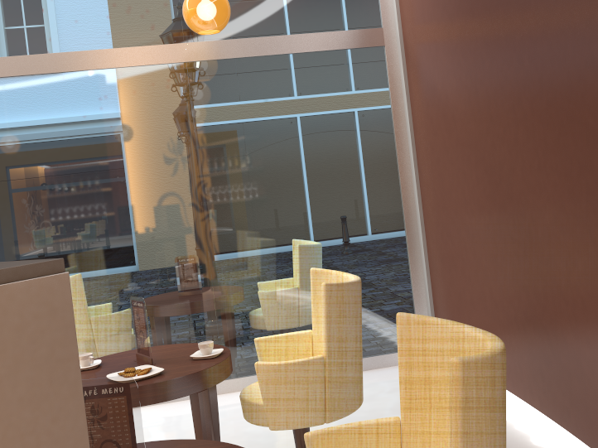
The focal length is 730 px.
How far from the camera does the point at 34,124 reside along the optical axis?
17.5 feet

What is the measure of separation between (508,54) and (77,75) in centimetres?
312

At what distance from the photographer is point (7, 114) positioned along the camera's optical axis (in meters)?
5.29

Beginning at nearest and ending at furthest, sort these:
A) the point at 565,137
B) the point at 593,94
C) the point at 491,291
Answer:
the point at 593,94 → the point at 565,137 → the point at 491,291

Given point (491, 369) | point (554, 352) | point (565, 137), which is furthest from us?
point (554, 352)

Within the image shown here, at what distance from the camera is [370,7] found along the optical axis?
223 inches

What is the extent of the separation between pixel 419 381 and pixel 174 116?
11.8ft

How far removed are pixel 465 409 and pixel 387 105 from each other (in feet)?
13.7

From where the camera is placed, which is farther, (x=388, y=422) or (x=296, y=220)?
(x=296, y=220)

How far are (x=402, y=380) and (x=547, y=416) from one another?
73.8 inches

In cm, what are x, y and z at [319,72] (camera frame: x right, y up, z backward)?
(16, 117, -562)

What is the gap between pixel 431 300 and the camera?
5725mm

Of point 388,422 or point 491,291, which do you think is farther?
point 491,291

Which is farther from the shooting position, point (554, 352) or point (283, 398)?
point (554, 352)

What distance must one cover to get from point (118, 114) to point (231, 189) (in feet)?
3.26

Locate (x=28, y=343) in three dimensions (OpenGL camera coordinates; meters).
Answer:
(-0.20, -0.09, -0.55)

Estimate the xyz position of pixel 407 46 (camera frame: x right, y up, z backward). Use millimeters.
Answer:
(832, 1353, -5535)

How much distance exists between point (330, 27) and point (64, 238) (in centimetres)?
254

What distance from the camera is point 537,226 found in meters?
3.74

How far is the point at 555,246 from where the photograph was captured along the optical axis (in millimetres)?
3556

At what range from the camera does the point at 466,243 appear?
485cm

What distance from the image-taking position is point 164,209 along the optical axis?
5.48 meters

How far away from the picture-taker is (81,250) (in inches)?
213
